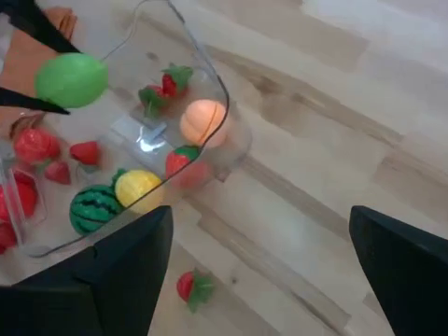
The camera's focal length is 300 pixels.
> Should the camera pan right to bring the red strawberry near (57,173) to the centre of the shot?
no
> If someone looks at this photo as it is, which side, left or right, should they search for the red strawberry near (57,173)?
left
